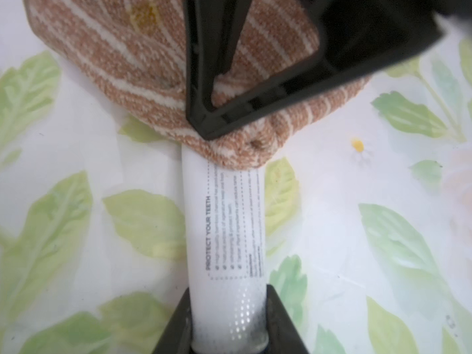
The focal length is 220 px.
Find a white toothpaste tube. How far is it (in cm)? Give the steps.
Pixel: (224, 193)
Edges: (187, 253), (264, 249)
Span in the image = √((264 − 187)² + (253 − 249)²) = 77 px
Actual span ≈ 3.2 cm
Distance from the camera = focal length × actual span ÷ span in the image = 220 × 3.2 ÷ 77 = 9.1 cm
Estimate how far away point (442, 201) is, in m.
0.130
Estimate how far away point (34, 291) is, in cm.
9.0
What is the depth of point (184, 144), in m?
0.105
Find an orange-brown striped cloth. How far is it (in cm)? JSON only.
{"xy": [113, 25], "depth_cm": 9.9}
